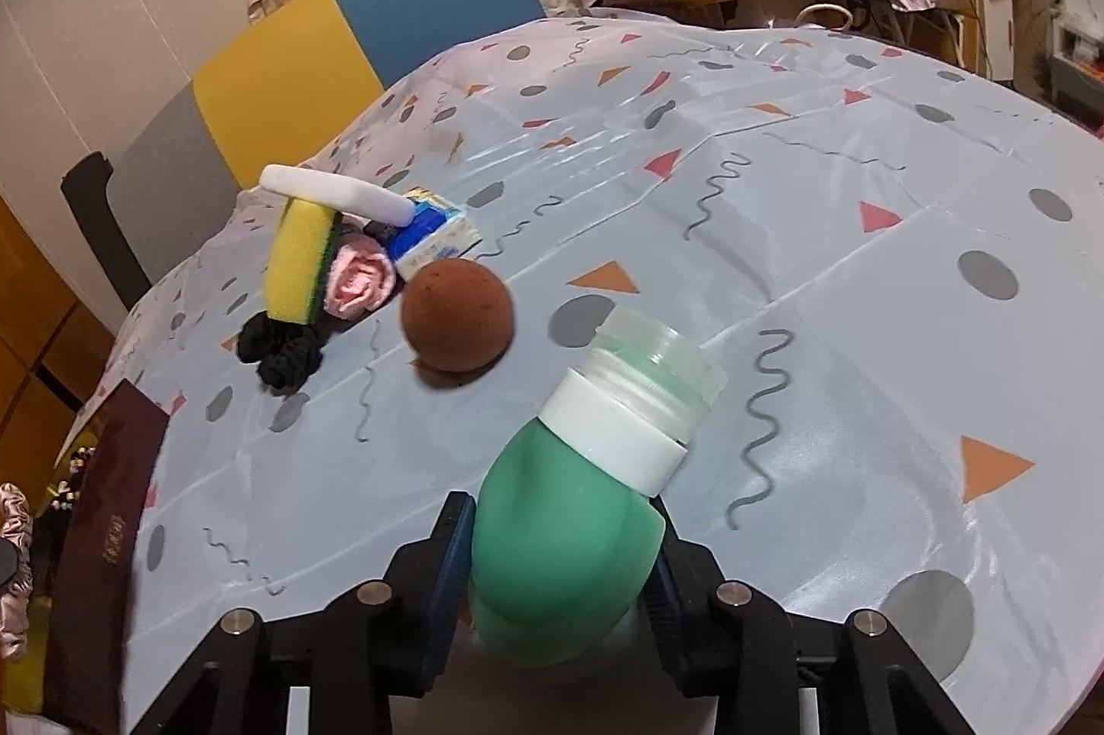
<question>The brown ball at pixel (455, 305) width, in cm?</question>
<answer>4.6</answer>
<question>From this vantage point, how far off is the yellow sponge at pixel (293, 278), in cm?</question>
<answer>23.4</answer>
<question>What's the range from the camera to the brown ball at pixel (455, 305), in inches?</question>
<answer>6.7</answer>
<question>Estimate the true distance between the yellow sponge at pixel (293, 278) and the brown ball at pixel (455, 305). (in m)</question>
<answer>0.130</answer>
